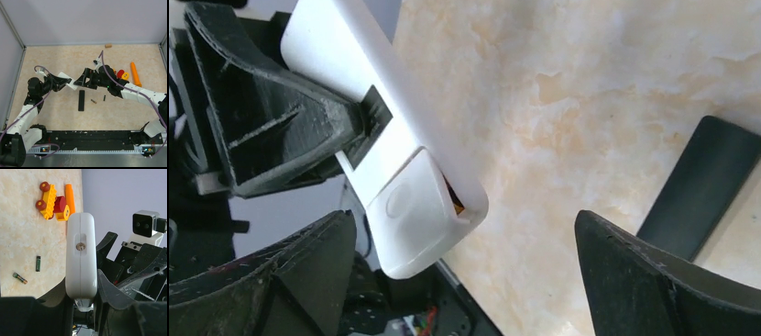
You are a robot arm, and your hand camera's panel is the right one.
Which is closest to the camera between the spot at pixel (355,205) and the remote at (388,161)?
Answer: That's the remote at (388,161).
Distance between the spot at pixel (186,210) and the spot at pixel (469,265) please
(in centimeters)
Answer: It comes to 27.5 centimeters.
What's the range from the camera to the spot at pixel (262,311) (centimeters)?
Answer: Looks like 8.4 centimeters.
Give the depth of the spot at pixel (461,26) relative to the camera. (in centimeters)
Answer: About 46.1 centimeters from the camera.
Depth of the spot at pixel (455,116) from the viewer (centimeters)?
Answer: Its depth is about 46.8 centimeters.
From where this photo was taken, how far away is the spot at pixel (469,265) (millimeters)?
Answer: The spot at pixel (469,265) sits about 448 millimeters away.
